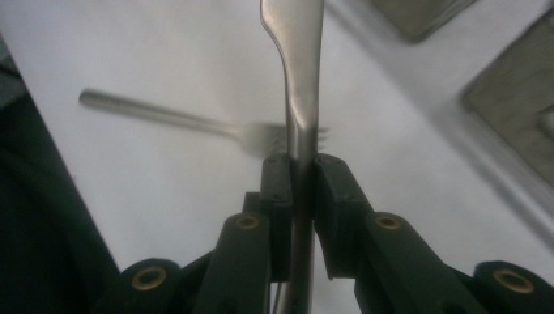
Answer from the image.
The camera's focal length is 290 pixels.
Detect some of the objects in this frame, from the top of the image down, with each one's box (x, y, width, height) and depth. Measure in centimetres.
gray rectangular tray: [463, 10, 91, 177]; 13.7 cm
silver metal fork: [80, 89, 207, 69]; 18.8 cm

